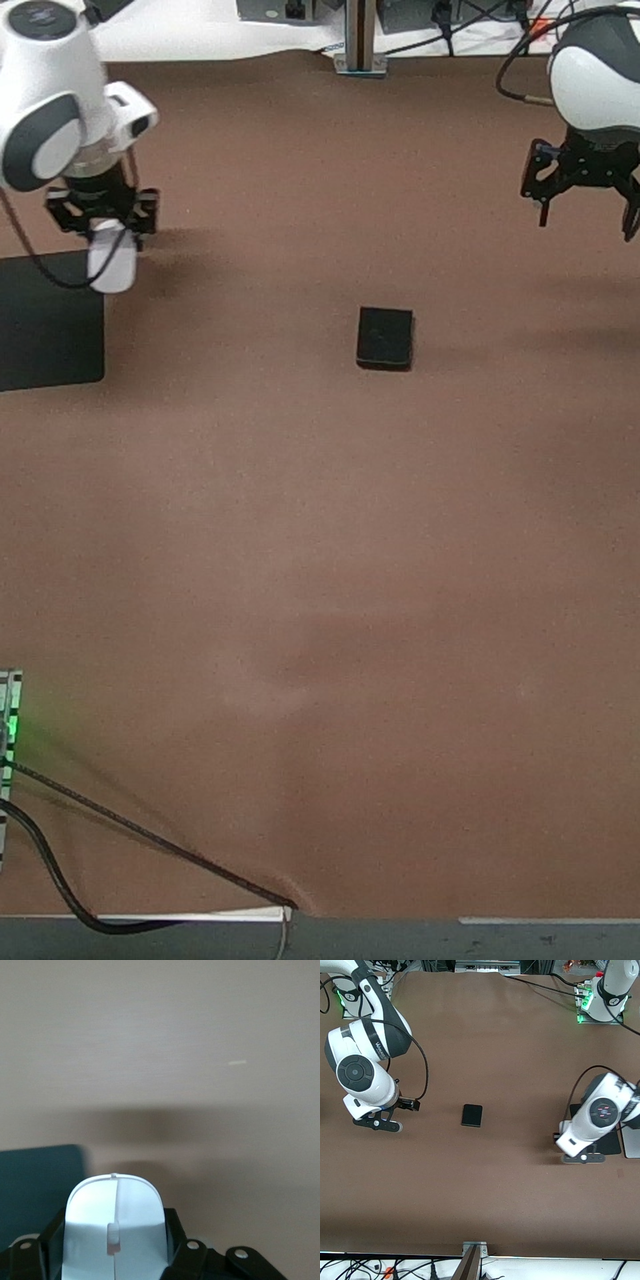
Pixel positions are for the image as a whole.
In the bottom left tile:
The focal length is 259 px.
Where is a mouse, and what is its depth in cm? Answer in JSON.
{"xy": [112, 1223], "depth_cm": 13.4}
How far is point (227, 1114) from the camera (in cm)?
20.1
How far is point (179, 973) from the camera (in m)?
0.19
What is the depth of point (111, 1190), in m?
0.14
